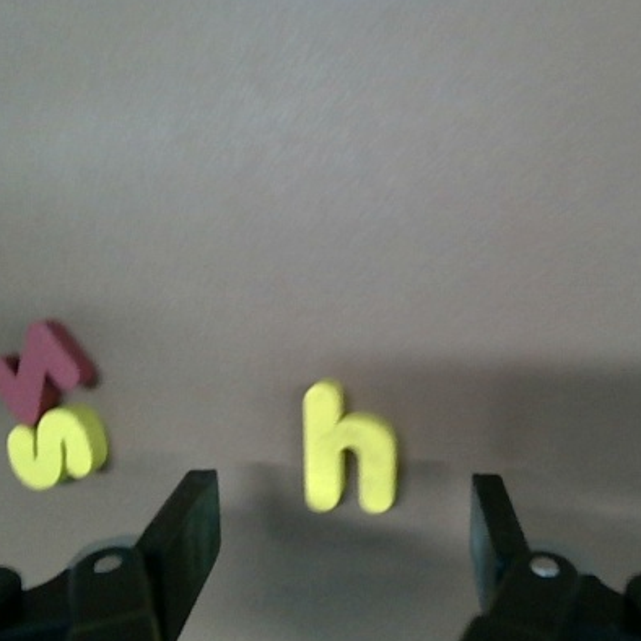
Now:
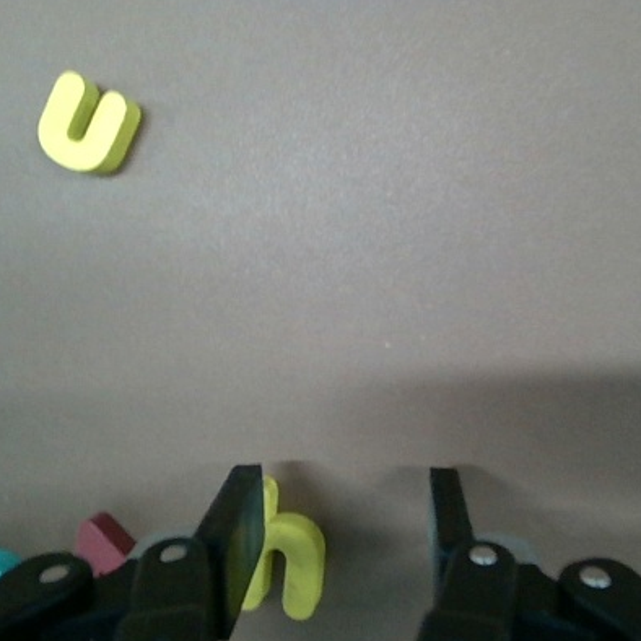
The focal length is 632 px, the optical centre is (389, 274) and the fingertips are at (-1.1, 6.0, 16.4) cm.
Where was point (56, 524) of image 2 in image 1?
[6, 327]
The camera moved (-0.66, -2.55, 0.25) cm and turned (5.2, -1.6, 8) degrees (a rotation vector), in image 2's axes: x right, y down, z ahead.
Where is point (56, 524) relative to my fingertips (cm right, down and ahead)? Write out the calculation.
Same point in image 1: (6, 327)
Lens distortion: small
Without the rotation = (6, 327) rotated by (-5.2, 1.6, -8) degrees = (39, 436)
Shift in y = 436 − 524 = -88 px
Pixels from centre = 436 − 274 = 162 px
Depth = (focal length × move down − pixels from centre × move ahead) ÷ shift = (632 × (-2.55) − 162 × 0.25) ÷ (-88) = (-1611.6 − 40.5) ÷ (-88) = -1652.1 ÷ (-88) = 18.8 cm
Right of the camera ≈ -10.1 cm
Down from the camera ≈ 7.5 cm
From the fingertips = (right, down, depth) − fingertips = (-10.1, 7.5, 18.8) − (-1.1, 6.0, 16.4) = (-9.0, 1.5, 2.4) cm
If I closed now, would that point be between the fingertips? no
